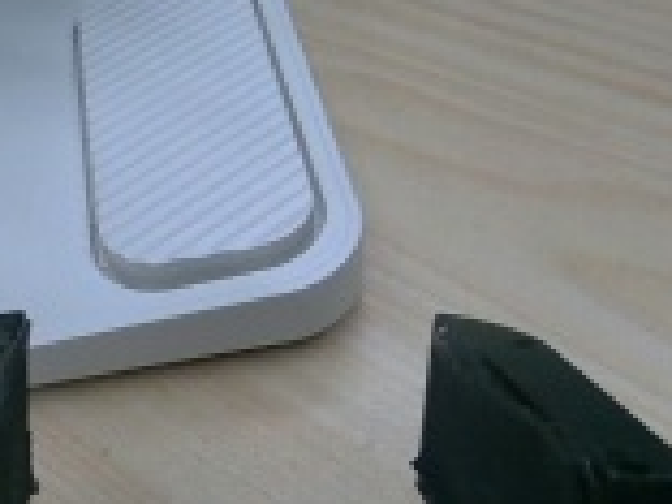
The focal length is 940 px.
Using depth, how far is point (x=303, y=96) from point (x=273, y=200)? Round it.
3 centimeters

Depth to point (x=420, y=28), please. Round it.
23 centimeters

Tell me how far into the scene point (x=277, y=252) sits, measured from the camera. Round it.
15 centimeters

